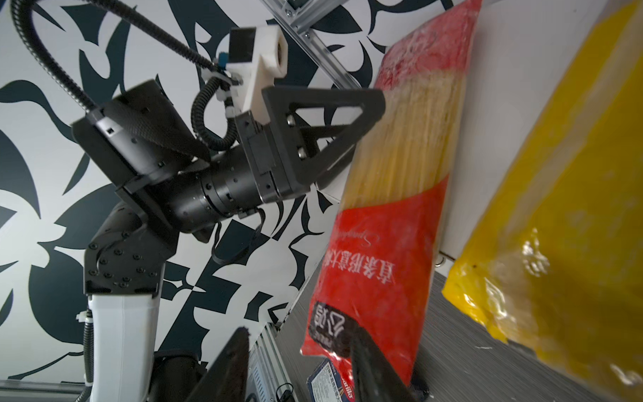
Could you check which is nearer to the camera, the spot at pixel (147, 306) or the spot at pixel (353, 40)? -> the spot at pixel (147, 306)
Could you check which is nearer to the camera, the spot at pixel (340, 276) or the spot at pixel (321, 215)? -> the spot at pixel (340, 276)
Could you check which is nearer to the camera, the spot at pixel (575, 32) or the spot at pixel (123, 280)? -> the spot at pixel (575, 32)
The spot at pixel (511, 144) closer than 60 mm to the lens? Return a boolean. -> false
